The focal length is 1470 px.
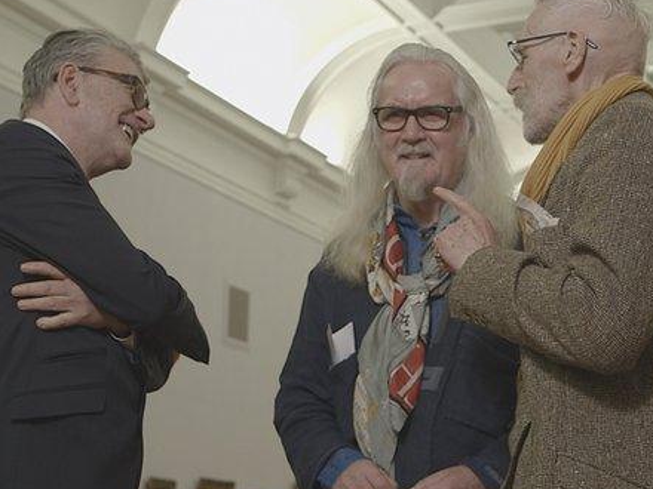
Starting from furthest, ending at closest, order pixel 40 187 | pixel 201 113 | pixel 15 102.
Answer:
pixel 201 113 > pixel 15 102 > pixel 40 187

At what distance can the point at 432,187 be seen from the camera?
3.54m

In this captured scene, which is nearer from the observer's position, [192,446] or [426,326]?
[426,326]

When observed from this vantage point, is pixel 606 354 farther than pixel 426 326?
No

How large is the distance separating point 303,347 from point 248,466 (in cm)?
1200

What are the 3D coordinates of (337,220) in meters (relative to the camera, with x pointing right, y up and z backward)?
(0.03, 0.06, -3.83)

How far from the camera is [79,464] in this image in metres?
2.99

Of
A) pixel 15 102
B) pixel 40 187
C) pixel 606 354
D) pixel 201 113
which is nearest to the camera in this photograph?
pixel 606 354

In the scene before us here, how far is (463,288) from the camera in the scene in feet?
9.16

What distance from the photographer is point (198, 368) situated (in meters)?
14.7

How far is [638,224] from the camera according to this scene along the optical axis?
2592mm

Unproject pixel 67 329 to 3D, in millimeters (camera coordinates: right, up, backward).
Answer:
(-546, -180, -3111)

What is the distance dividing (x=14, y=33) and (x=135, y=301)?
9556 mm

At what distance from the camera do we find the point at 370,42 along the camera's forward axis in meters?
16.4

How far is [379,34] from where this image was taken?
16.4 metres

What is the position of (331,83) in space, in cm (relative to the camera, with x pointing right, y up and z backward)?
(6, 186, -1702)

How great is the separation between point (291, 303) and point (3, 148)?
1367cm

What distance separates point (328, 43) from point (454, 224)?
1352 cm

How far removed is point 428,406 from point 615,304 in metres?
0.86

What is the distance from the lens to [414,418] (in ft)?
10.9

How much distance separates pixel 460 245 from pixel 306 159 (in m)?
13.6

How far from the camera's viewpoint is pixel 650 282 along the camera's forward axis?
2.55 m

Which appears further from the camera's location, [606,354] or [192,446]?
[192,446]
